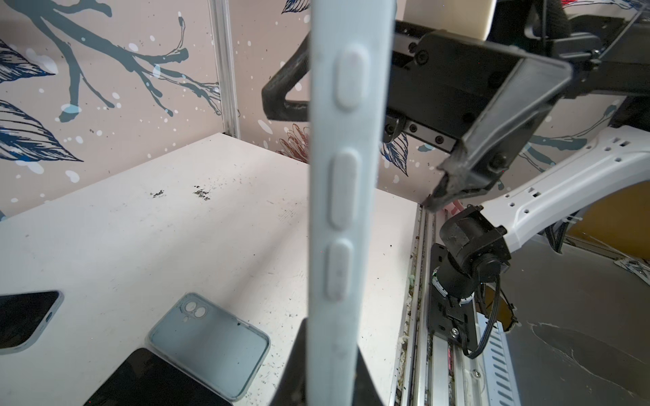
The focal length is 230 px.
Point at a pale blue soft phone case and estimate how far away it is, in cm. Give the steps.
Position in the image: (208, 343)
Endpoints: (165, 315), (256, 372)
Size in the image = √((256 - 165)² + (372 - 315)²) = 107 px
True size ≈ 15.1 cm
Distance = focal length × true size / size in the image = 230 × 15.1 / 107 = 32.5 cm
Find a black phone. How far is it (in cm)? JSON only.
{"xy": [147, 382], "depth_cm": 26.2}
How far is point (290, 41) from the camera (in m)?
0.626
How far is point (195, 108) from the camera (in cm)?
72.3
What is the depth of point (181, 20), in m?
0.604
